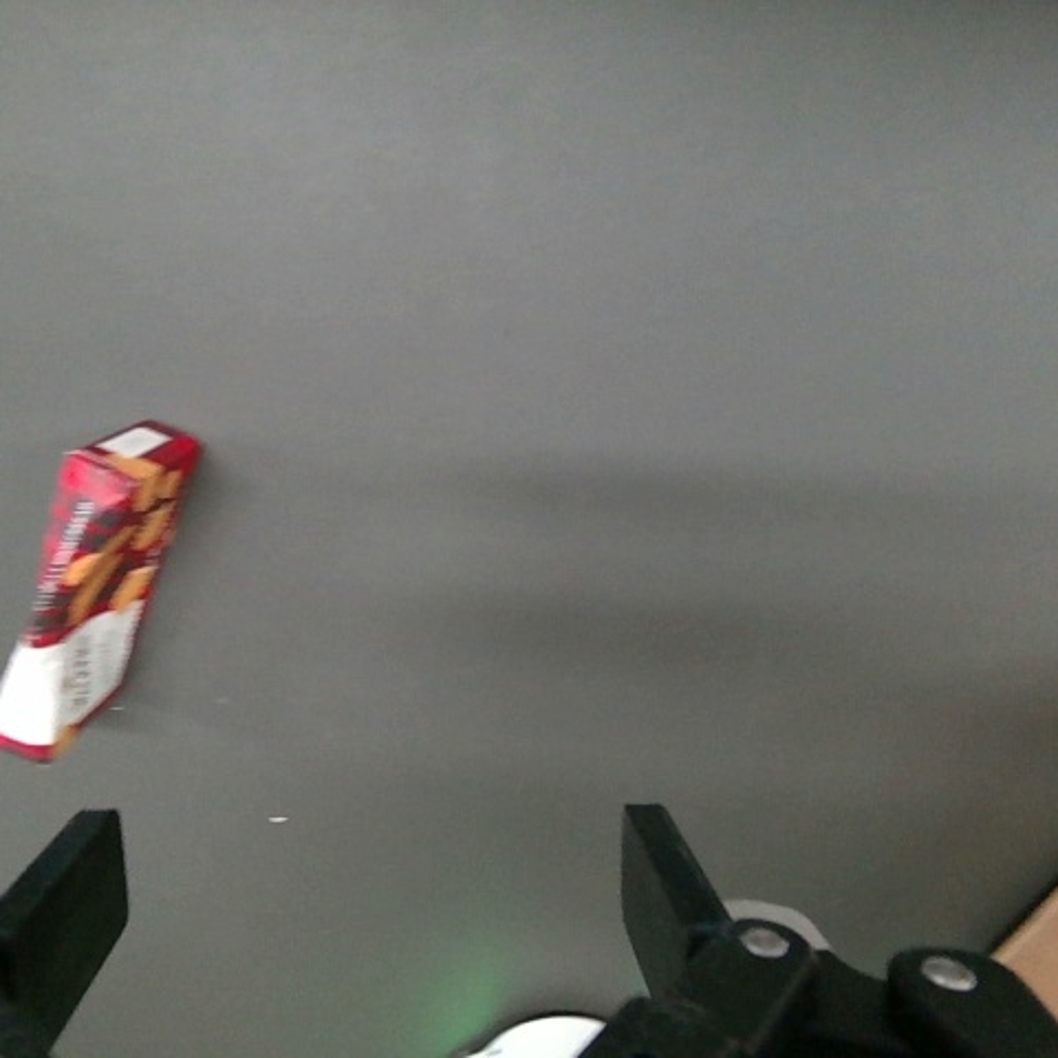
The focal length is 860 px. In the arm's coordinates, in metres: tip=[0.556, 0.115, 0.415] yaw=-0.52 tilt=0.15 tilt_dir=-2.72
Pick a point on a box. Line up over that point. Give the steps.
Box: at (117, 505)
Where the gripper would land: (464, 439)
Gap right in the picture ~ -0.190 m
Gap up in the picture ~ -0.020 m
Picture right, in the arm's axes = (cos(yaw), sin(yaw)) = (cos(-0.52), sin(-0.52)) = (0.868, -0.497)
Picture up, in the arm's axes = (-sin(yaw), cos(yaw)) = (0.497, 0.868)
Move = gap right * picture right + gap up * picture up = -0.190 * (0.868, -0.497) + (-0.020) * (0.497, 0.868) = (-0.175, 0.077) m
Target = tip + move = (0.556, 0.115) + (-0.175, 0.077) = (0.381, 0.192) m
Length of the move = sqrt((-0.175)**2 + 0.077**2) = 0.191 m
Lined up before moving (within 0.02 m)? 0.191 >= 0.02, so no
